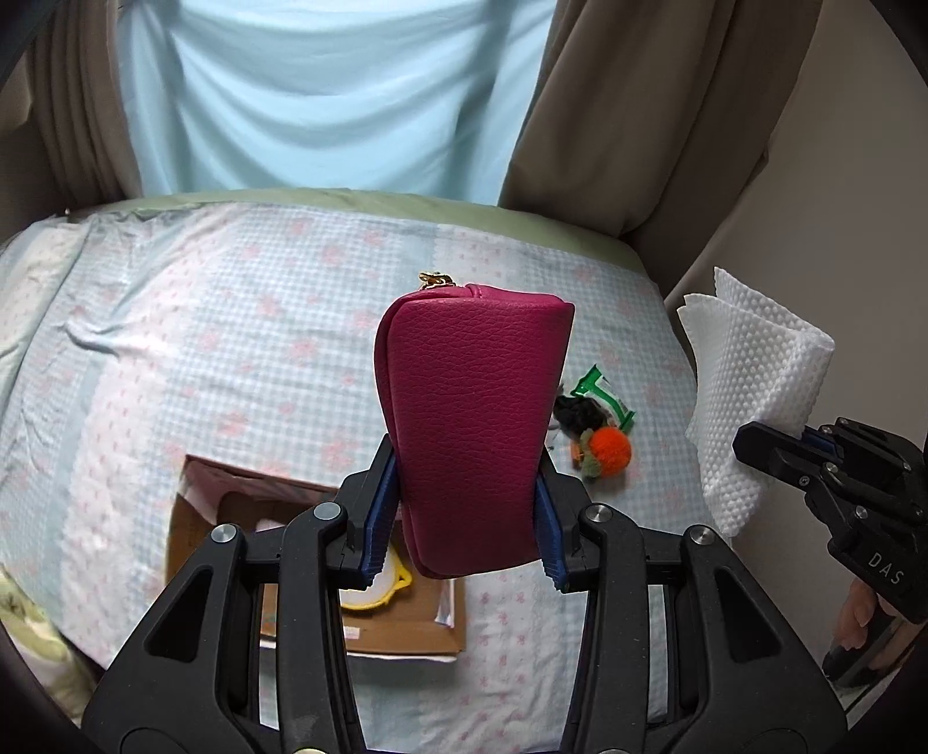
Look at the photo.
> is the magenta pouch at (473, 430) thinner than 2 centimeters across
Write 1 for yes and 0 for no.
0
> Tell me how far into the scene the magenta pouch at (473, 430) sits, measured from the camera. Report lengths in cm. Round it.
approximately 10 centimeters
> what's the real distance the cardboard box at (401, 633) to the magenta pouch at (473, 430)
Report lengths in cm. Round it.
approximately 34 centimeters
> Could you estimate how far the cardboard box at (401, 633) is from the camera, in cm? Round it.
approximately 29 centimeters
